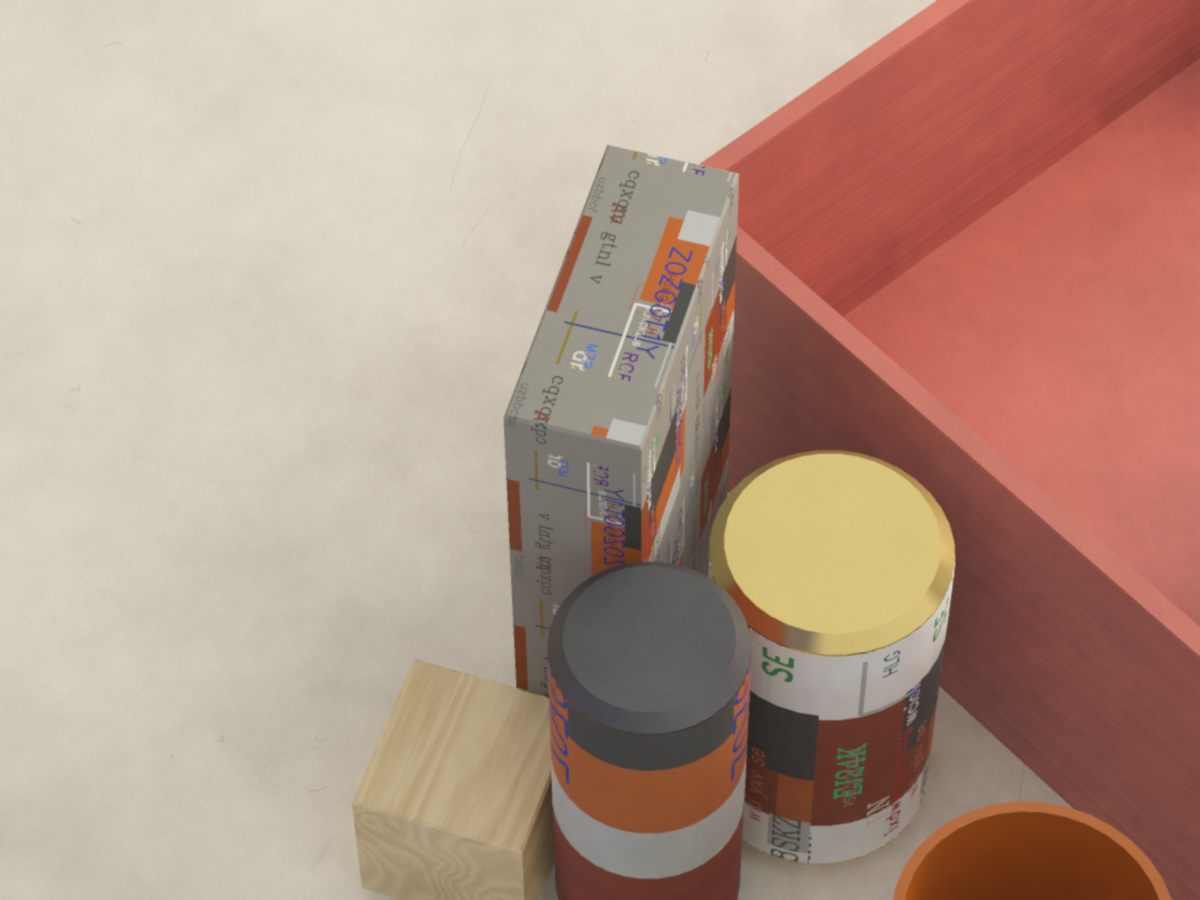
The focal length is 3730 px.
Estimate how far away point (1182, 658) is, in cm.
98.7
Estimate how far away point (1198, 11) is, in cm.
122.9
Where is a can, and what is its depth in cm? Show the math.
Position in the image: (648, 736)
Endpoints: (550, 730), (747, 730)
Size in the image = 747 - 550 = 197 px
Physical size ≈ 5.2 cm
Depth = focal length × physical size / size in the image = 3730 × 5.2 / 197 = 98.5 cm
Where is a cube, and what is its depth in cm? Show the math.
Position in the image: (458, 792)
Endpoints: (362, 779), (551, 779)
Size in the image = 551 - 362 = 189 px
Physical size ≈ 5.3 cm
Depth = focal length × physical size / size in the image = 3730 × 5.3 / 189 = 104.6 cm
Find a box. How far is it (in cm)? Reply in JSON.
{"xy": [623, 392], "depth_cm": 95.5}
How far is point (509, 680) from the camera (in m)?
1.117
